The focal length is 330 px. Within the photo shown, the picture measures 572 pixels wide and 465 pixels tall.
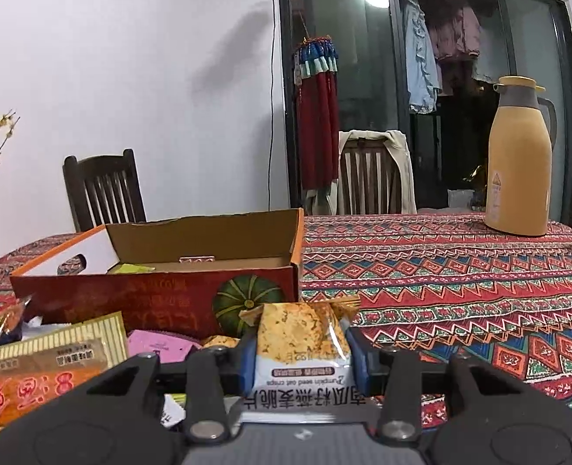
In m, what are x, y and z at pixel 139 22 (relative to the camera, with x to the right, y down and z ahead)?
(-0.718, -1.024, 1.217)

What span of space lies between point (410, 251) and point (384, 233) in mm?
108

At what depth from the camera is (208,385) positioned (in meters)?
0.072

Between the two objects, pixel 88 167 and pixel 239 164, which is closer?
pixel 88 167

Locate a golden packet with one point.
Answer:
(32, 374)

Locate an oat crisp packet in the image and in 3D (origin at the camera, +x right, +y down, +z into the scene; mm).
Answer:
(299,330), at (5, 38, 123)

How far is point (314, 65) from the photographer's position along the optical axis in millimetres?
1430

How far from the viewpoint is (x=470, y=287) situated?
329mm

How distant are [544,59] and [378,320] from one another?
2.746 m

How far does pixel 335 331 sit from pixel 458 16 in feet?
10.230

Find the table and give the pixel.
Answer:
[478, 291]

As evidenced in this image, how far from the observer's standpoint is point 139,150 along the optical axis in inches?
53.60

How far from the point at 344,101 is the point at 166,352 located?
2.068 metres

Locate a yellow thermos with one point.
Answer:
[517, 169]

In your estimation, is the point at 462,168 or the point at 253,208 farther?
the point at 462,168

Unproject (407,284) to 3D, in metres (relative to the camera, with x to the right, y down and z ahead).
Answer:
(0.140, 0.059, 0.355)

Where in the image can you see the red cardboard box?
[128, 296]

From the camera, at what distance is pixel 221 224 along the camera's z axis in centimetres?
46.8

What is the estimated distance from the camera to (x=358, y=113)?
2006mm

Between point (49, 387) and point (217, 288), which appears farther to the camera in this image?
point (217, 288)

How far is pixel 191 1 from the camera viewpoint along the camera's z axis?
1.722 metres

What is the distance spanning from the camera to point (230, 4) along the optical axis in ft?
5.670
